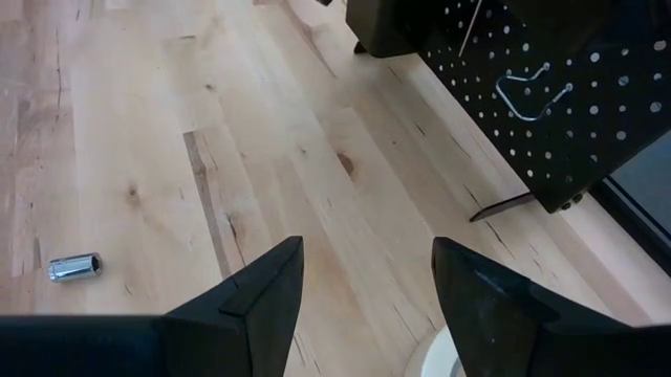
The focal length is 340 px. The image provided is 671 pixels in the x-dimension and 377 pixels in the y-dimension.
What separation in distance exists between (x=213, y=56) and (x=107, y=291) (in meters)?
0.280

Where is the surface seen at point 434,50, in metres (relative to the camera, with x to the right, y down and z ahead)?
(0.109, -0.154, 0.373)

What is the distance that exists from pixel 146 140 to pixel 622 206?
1.522 feet

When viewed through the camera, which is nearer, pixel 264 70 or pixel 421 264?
pixel 421 264

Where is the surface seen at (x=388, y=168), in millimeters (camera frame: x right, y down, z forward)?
(51, -22, 333)

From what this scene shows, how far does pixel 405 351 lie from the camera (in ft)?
0.789

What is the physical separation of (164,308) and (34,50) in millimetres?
338

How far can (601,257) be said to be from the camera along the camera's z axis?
1.002 ft

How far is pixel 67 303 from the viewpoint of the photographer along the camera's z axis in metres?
0.231

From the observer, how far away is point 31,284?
0.235 metres

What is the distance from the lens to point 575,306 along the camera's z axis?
0.207 feet

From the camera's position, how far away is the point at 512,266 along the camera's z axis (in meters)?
0.289

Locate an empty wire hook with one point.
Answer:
(535, 88)

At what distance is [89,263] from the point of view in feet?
0.774

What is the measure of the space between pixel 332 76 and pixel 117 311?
313mm

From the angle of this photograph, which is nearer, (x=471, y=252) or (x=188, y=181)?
(x=471, y=252)

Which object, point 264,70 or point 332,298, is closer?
point 332,298

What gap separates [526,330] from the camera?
0.061m
